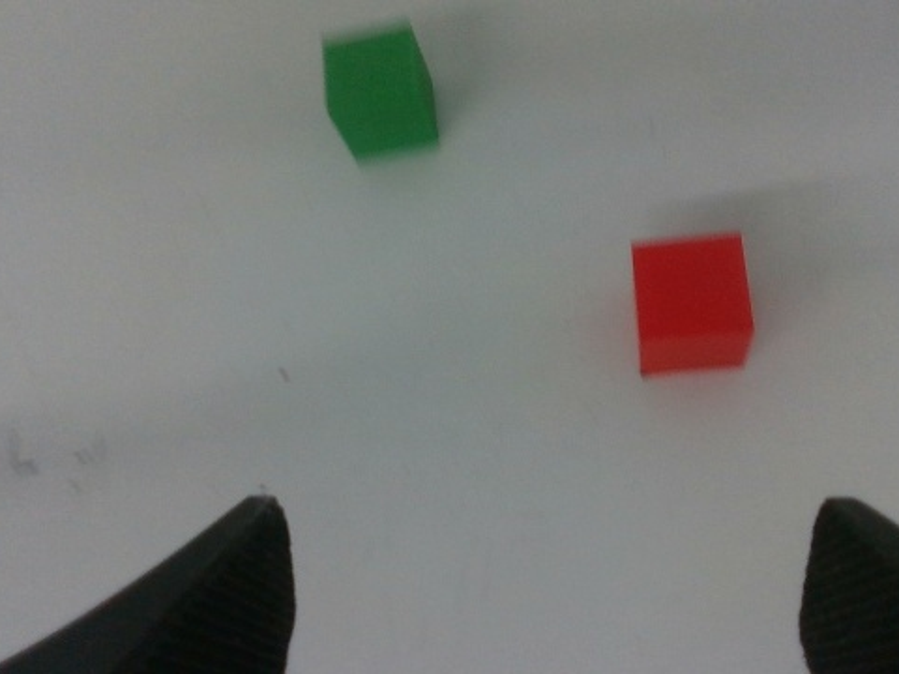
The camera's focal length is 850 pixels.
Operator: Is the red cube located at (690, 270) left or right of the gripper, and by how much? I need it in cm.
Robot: 7.6 centimetres right, approximately.
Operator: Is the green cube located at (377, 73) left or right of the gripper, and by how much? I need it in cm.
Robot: 7.3 centimetres left, approximately.
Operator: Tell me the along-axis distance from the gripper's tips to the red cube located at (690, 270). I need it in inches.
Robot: About 10.3 inches.
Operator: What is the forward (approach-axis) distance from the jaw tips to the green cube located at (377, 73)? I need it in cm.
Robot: Around 36.7 centimetres forward.
